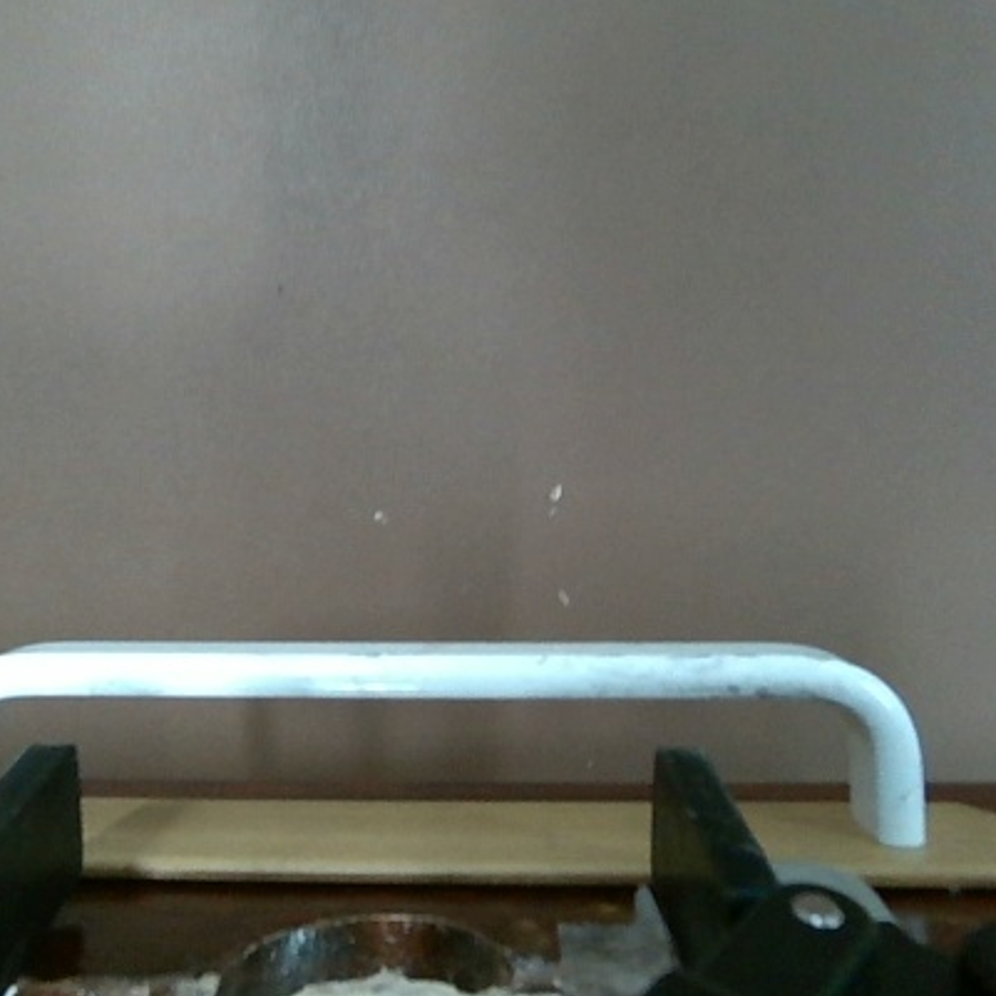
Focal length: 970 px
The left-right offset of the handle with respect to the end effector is 57 millimetres left.
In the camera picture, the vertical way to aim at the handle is up.
